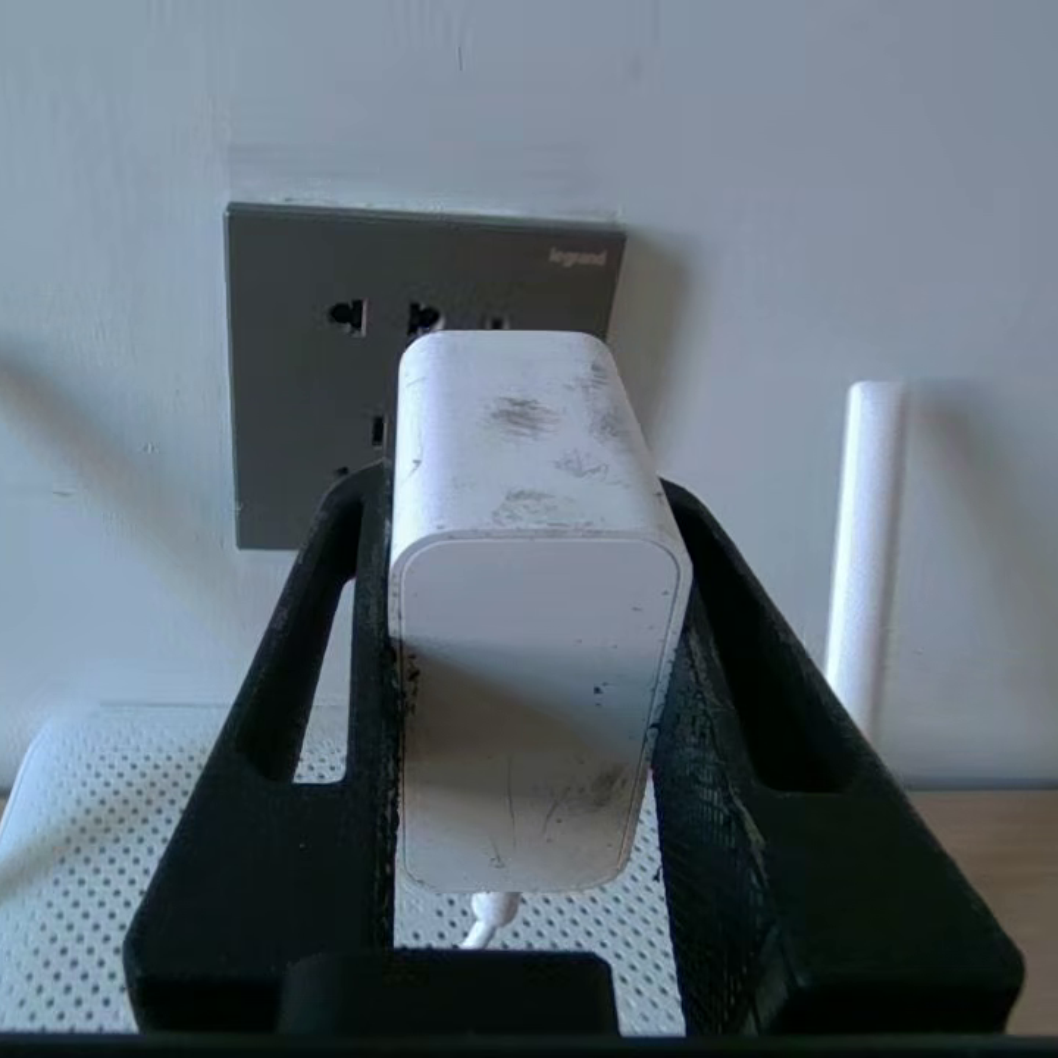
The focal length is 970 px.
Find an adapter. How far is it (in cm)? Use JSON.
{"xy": [532, 588], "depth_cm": 9.3}
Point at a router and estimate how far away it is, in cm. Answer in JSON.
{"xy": [77, 867], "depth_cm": 25.2}
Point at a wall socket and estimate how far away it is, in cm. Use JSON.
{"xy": [312, 384], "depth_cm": 22.5}
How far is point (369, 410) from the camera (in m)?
0.231
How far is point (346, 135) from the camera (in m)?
0.204
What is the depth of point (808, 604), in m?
0.292
